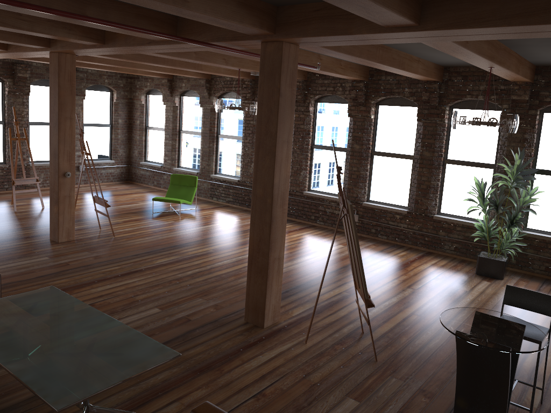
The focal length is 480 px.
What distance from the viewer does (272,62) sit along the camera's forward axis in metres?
4.91

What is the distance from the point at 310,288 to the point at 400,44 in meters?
3.55

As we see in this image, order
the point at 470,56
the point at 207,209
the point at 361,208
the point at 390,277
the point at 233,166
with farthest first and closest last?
the point at 233,166, the point at 207,209, the point at 361,208, the point at 390,277, the point at 470,56

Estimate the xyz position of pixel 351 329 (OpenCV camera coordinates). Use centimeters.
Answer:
(86, 164, 538)

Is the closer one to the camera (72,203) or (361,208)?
(72,203)

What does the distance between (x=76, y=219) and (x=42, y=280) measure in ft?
11.4

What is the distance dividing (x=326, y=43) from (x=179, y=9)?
1.62m

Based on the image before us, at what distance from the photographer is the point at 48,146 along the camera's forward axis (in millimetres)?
12589

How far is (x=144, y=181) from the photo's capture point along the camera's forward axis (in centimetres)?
1411

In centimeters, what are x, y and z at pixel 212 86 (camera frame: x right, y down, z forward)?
(-160, -248, 1206)

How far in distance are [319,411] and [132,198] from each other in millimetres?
9309

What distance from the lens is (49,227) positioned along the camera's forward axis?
8030 millimetres

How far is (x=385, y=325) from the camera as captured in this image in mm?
5568

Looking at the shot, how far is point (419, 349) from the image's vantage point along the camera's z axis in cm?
502

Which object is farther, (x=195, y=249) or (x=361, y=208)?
(x=361, y=208)

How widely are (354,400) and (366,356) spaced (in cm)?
81

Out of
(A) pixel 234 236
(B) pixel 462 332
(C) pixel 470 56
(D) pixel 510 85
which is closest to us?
(B) pixel 462 332

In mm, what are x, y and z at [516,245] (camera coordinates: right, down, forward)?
(4053, 1027, 8023)

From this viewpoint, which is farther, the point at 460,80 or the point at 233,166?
the point at 233,166

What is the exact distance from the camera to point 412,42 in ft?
14.3

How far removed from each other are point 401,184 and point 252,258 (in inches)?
196

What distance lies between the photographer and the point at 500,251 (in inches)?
323

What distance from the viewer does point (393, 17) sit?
3.58 meters
